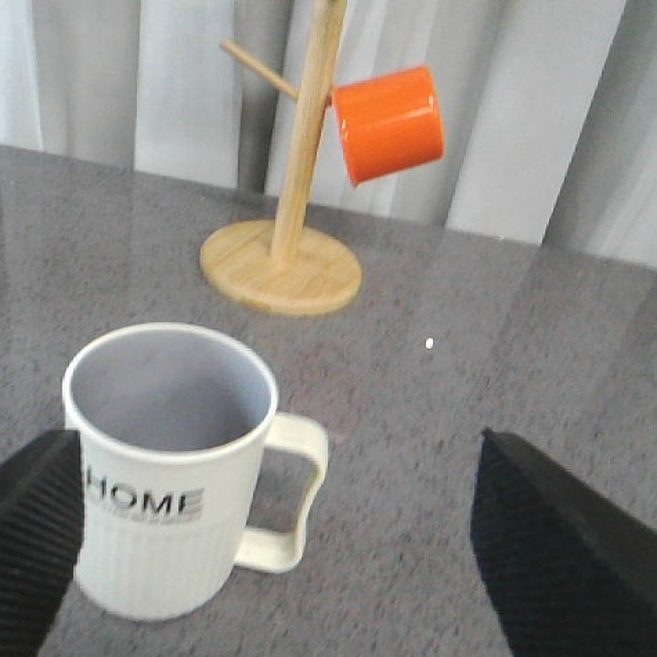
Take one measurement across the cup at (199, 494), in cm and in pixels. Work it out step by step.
Actual size ≈ 11.9 cm
Opposite edges: (188, 325), (207, 600)
Size in pixels = √((207 - 188)² + (600 - 325)²) = 276 px
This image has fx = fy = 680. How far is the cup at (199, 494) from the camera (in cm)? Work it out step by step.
Depth = focal length · actual size / size in pixels = 680 · 11.9 / 276 = 29.3 cm
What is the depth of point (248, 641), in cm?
29.0
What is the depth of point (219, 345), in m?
0.30
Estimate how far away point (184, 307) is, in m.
0.49
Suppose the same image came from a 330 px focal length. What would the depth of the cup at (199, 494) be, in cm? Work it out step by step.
Depth = focal length · actual size / size in pixels = 330 · 11.9 / 276 = 14.2 cm
